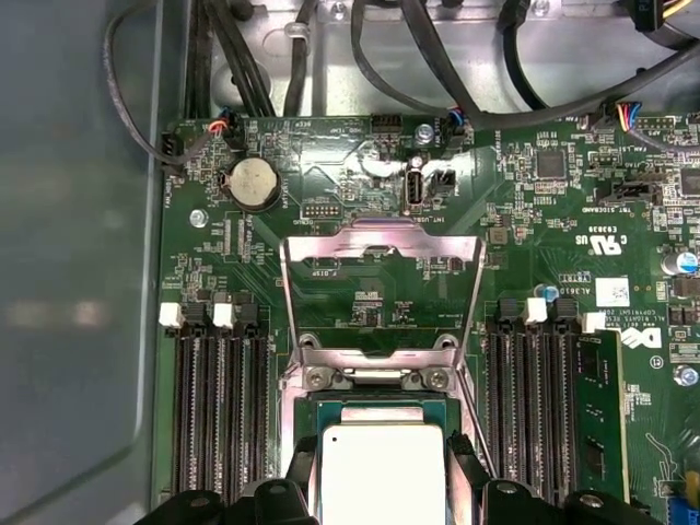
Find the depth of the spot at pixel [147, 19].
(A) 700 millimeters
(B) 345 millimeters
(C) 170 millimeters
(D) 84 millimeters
C

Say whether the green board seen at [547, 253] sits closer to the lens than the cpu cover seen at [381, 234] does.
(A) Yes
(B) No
B

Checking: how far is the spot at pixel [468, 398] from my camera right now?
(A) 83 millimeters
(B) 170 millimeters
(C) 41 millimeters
B

